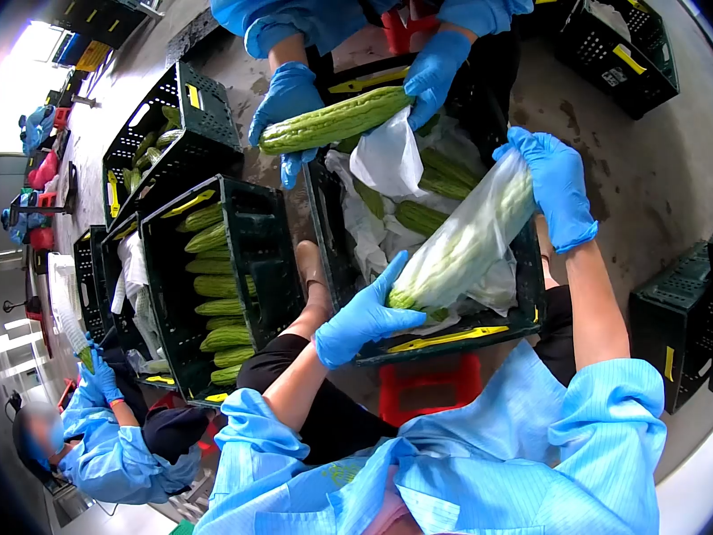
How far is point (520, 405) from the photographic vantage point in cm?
31.7

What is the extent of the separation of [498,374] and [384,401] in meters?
0.355

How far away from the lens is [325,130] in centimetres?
29.2

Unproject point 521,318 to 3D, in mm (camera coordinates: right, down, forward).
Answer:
(341, 106, 489)

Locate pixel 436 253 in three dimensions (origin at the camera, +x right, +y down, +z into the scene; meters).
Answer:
(0.095, -0.017, 0.320)

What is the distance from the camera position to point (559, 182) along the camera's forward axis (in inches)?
8.05

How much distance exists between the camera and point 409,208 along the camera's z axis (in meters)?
0.614

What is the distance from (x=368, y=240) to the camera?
59.4 centimetres

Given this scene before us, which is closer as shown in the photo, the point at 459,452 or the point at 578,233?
the point at 578,233

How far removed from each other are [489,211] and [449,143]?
0.441m

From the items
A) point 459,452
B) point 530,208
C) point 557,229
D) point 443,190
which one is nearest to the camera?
point 557,229

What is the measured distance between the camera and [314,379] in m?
0.349

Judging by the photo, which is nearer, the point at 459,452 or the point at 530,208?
the point at 530,208

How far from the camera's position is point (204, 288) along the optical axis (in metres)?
0.813

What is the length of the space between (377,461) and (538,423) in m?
0.252

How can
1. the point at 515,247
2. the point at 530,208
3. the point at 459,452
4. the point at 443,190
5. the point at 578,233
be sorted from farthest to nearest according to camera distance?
the point at 443,190 → the point at 515,247 → the point at 459,452 → the point at 530,208 → the point at 578,233

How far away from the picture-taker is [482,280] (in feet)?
1.887

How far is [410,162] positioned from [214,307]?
0.763 m

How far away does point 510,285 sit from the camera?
549 mm

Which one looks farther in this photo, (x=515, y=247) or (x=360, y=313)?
(x=515, y=247)

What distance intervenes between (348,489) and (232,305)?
694 mm

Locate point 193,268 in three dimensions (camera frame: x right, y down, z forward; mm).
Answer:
(-544, 2, 800)

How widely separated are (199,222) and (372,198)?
0.503m
